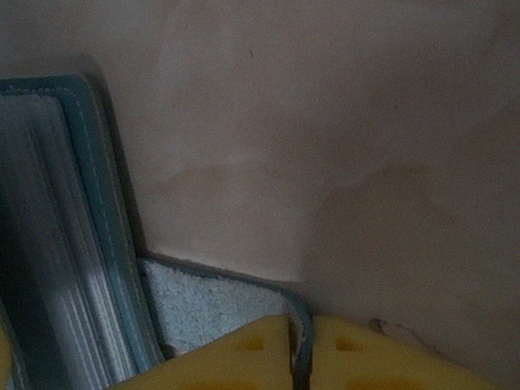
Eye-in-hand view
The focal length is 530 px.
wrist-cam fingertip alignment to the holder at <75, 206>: 0.046 meters to the left; 0.016 meters up.
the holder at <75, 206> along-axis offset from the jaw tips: 0.021 meters.
